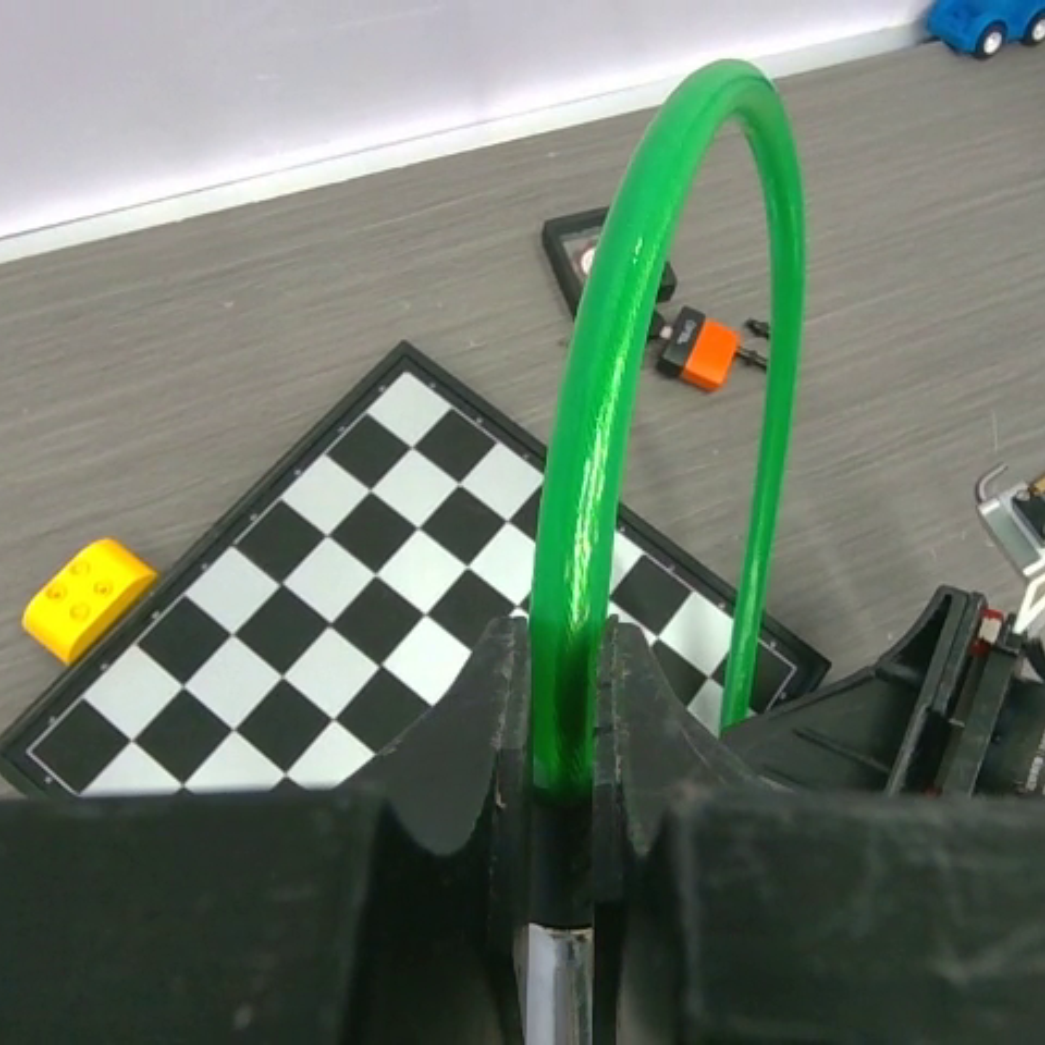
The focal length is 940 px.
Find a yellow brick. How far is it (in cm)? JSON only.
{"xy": [88, 597], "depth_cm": 47.7}
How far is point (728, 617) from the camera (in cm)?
53.2
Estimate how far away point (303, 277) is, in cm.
60.0
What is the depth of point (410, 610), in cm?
51.1
